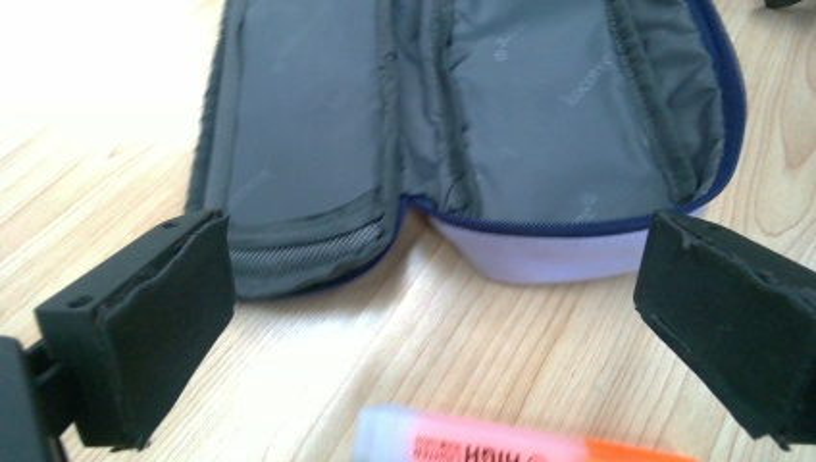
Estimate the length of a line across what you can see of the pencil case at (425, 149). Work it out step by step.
Actual size ≈ 23.6 cm
Opposite edges: (197, 149), (739, 149)
Size in the image = 739 - 197 = 542 px
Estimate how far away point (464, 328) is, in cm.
17.6
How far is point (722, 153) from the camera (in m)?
0.165
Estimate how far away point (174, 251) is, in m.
0.068
